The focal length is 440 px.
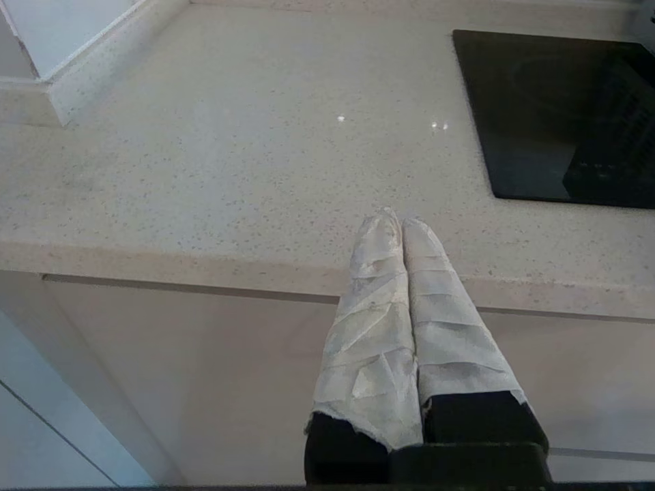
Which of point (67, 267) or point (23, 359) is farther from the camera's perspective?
point (23, 359)

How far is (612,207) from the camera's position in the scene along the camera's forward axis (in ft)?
1.356

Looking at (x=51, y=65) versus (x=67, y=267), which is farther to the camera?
(x=51, y=65)

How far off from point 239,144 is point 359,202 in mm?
160

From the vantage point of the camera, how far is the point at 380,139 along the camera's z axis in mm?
497

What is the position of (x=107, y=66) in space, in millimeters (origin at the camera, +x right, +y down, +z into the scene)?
(-282, -230, 589)

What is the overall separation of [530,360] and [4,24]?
2.058ft

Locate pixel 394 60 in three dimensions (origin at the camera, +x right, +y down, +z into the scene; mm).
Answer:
(97, -268, 638)

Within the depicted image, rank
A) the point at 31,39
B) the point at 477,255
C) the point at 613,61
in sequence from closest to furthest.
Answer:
the point at 477,255, the point at 31,39, the point at 613,61

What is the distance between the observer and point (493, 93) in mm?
567

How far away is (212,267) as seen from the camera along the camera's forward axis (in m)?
0.390

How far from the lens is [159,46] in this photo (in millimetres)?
668

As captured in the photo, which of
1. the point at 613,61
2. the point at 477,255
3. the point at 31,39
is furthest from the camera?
the point at 613,61

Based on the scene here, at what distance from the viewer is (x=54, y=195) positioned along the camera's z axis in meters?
0.442

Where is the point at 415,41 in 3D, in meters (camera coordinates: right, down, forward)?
(0.138, -0.316, 0.683)

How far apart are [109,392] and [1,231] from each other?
29.6 centimetres

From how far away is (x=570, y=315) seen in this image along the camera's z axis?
0.386 m

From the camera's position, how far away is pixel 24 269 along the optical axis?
428mm

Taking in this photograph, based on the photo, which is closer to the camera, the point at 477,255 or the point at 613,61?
the point at 477,255

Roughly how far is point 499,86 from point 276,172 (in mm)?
336

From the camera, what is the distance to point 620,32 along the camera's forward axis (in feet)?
2.295

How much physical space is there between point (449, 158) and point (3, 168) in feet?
1.518

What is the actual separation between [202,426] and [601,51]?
32.55 inches
